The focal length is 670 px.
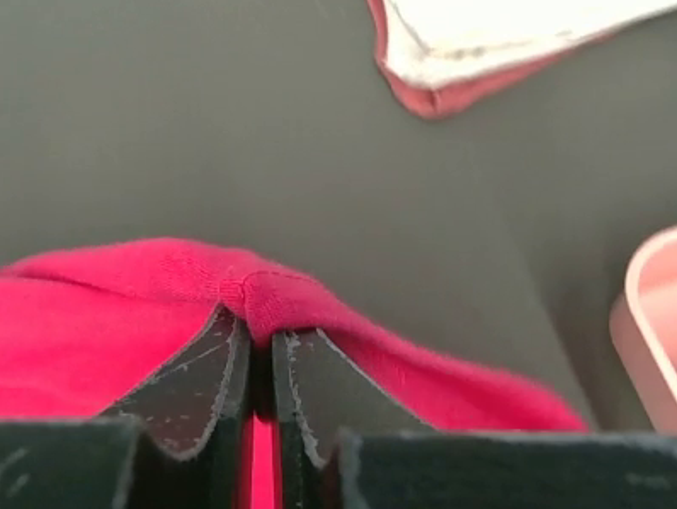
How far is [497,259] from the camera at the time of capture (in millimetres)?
392

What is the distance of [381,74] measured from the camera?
0.434 meters

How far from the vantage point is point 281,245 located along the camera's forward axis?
41.1cm

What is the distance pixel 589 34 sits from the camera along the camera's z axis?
15.78 inches

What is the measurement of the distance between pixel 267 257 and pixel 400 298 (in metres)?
0.084

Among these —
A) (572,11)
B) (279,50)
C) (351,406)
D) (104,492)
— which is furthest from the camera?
(279,50)

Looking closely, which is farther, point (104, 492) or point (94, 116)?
point (94, 116)

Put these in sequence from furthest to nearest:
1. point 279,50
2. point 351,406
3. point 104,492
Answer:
point 279,50, point 351,406, point 104,492

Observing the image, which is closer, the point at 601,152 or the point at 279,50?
the point at 601,152

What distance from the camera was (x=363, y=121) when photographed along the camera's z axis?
16.79 inches

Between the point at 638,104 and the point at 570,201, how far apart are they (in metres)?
0.075

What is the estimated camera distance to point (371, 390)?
0.291ft

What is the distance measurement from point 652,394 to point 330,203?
0.199 metres

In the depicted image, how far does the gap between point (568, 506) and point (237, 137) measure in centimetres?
41.9

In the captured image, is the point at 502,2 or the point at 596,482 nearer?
the point at 596,482

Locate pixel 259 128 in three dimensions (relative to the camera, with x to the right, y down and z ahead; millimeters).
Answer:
(-53, -84, 435)

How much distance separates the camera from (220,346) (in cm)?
10.3

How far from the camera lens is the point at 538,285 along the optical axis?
1.263 feet

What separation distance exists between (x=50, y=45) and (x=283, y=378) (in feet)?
1.557

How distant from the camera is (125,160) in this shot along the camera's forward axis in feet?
1.451

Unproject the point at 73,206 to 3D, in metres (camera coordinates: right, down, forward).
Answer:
(-0.180, -0.032, 0.438)

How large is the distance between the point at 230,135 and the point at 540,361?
23.5 cm

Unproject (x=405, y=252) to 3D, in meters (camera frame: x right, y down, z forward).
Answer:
(0.039, -0.002, 0.400)
